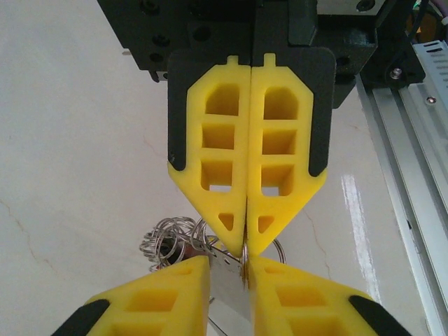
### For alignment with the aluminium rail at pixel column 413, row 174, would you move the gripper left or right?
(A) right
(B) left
(A)

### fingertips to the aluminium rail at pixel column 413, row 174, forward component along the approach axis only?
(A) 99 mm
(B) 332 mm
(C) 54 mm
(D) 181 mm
(D)

